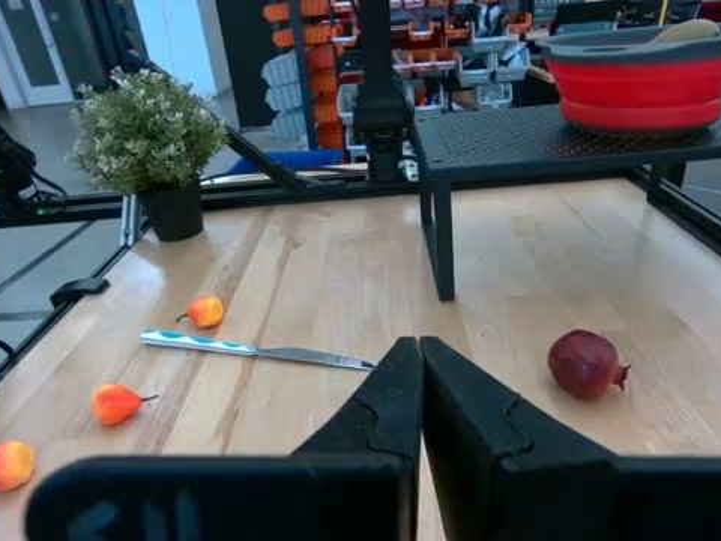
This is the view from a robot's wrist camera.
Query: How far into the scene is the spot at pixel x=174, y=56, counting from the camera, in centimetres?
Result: The depth of the spot at pixel x=174, y=56 is 515.7 centimetres.
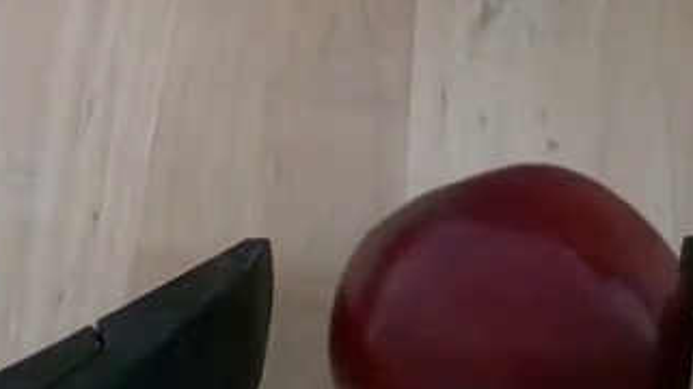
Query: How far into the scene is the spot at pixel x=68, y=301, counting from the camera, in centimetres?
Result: The depth of the spot at pixel x=68, y=301 is 12.7 centimetres.
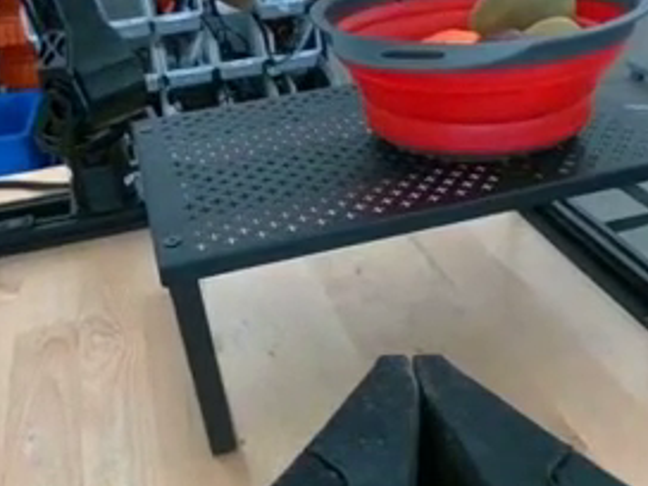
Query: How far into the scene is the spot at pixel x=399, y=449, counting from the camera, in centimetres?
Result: The depth of the spot at pixel x=399, y=449 is 7.4 centimetres.
